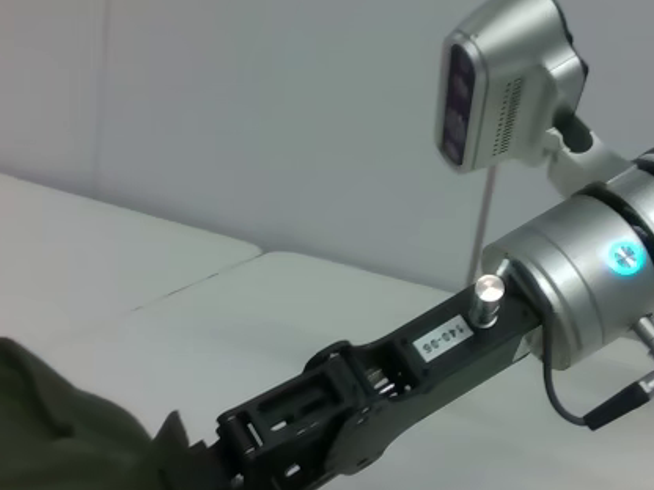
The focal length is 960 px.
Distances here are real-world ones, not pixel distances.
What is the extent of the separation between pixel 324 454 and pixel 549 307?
0.11 meters

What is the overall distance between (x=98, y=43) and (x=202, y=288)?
0.31 m

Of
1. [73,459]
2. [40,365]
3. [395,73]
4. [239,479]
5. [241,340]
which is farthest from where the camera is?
[395,73]

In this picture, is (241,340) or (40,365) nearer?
(40,365)

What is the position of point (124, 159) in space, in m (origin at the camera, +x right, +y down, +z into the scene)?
(-0.197, -0.084, 0.930)

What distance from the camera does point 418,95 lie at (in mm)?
805

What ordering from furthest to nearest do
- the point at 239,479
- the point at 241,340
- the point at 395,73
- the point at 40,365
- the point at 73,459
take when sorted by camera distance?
the point at 395,73 > the point at 241,340 > the point at 40,365 > the point at 73,459 > the point at 239,479

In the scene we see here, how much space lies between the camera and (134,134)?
3.018ft

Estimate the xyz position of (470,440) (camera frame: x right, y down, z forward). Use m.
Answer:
(0.082, 0.111, 0.547)

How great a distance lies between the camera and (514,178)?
0.79 meters

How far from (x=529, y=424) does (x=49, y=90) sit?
1.960 ft

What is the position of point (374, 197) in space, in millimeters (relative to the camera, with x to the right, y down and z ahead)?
(42, -42, 840)

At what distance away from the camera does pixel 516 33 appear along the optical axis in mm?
455

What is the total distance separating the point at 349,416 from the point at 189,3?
588mm

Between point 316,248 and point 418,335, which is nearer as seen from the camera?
point 418,335

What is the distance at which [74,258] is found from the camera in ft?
2.48

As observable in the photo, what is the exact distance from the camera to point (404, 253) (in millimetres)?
841

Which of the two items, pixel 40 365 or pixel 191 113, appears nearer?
pixel 40 365

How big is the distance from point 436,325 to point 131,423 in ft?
0.54

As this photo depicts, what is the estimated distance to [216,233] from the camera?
35.72 inches

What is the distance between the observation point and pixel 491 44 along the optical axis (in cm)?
45.1

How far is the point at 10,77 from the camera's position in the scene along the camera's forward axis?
95.8 centimetres

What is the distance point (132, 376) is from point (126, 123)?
418 millimetres
